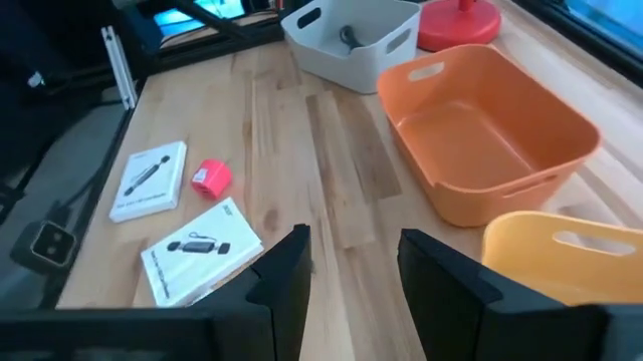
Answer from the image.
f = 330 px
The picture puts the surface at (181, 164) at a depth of 0.459 m.
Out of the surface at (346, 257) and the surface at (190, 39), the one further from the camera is the surface at (190, 39).
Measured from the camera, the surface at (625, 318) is 0.035 m away.
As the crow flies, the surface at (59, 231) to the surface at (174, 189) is 0.134 m.
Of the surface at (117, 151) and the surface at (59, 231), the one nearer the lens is the surface at (59, 231).
